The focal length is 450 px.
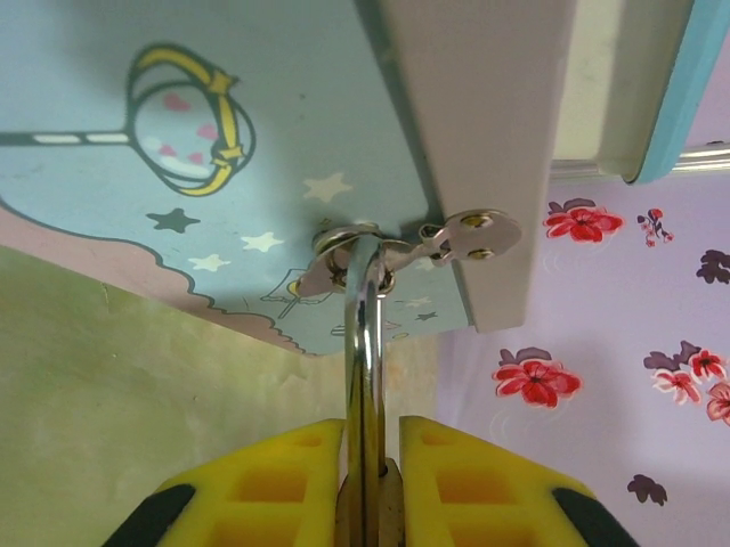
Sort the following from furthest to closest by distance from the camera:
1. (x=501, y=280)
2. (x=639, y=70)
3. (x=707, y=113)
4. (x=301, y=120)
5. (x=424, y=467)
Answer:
1. (x=707, y=113)
2. (x=639, y=70)
3. (x=501, y=280)
4. (x=424, y=467)
5. (x=301, y=120)

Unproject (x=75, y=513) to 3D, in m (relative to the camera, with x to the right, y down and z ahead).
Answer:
(-0.066, 0.055, 0.101)

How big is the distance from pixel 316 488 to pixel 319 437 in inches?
0.68

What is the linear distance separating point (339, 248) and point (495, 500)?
4.7cm

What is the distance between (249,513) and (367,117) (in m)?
0.051

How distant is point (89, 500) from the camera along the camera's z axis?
0.105 metres

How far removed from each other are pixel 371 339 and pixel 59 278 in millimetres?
76

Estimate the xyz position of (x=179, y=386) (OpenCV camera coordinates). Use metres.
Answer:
(-0.056, 0.034, 0.135)

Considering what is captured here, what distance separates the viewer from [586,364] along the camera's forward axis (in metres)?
0.642

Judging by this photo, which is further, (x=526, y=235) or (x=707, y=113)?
(x=707, y=113)

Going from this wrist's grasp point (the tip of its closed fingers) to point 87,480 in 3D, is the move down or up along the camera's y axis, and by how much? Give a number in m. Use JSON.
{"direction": "down", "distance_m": 0.019}

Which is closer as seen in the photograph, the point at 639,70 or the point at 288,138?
the point at 288,138

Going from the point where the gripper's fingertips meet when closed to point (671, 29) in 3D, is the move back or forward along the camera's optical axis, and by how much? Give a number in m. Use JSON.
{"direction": "forward", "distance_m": 0.092}

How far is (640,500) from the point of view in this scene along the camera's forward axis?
554mm

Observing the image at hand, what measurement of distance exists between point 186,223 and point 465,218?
1.58 inches

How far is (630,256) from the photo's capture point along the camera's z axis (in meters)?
0.693

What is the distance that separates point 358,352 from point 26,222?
47mm

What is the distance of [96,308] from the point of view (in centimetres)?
10.7

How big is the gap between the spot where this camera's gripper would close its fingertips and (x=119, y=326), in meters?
0.068

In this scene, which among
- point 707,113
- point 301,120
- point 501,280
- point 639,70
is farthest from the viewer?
point 707,113

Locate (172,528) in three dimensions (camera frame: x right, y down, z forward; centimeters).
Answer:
(-2.4, 3.1, 5.4)

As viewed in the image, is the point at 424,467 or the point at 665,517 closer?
the point at 424,467

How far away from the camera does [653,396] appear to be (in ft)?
1.973

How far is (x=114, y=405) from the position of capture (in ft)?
0.368

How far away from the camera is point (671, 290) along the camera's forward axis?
65.6 centimetres

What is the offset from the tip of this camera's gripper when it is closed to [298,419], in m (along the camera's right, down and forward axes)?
(-0.033, 0.040, 0.116)

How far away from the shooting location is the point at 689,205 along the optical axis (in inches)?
27.64
